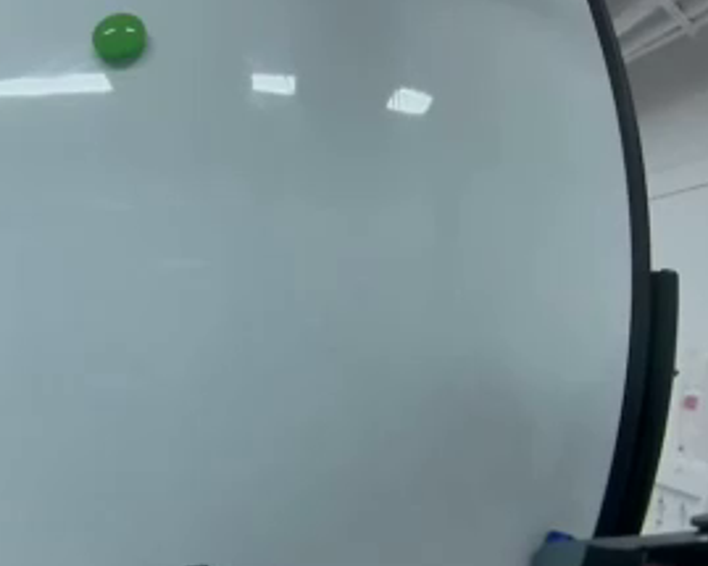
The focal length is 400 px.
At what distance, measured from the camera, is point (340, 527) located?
19.0 centimetres

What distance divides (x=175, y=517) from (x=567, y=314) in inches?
10.03

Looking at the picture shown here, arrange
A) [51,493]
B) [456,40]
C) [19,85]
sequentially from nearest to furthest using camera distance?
[51,493] → [19,85] → [456,40]

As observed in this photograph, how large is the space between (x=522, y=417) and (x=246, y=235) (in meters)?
0.185

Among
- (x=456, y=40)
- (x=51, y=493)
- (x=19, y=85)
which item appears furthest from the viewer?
(x=456, y=40)

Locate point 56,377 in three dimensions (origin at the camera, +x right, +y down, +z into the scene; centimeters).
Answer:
(-14.5, 4.3, 15.5)

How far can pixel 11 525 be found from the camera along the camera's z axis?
0.131m

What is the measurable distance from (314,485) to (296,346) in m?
0.073

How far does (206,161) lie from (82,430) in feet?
0.506

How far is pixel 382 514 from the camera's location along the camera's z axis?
198 millimetres

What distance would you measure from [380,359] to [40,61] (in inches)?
10.13

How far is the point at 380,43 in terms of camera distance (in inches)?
9.46

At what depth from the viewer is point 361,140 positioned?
0.224 m

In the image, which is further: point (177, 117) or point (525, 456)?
point (525, 456)

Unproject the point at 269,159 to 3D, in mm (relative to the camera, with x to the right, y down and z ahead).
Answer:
(-41, -65, 207)

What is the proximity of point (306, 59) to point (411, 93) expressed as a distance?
0.204ft

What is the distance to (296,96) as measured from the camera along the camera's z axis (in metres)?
0.218

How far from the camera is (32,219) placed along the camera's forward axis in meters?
0.163

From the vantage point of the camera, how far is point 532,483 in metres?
0.229

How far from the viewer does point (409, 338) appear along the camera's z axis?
215mm

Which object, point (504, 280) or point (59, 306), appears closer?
point (59, 306)

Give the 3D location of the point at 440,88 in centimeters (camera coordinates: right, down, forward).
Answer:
(5.6, -11.6, 24.7)

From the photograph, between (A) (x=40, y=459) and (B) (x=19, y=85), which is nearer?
(A) (x=40, y=459)
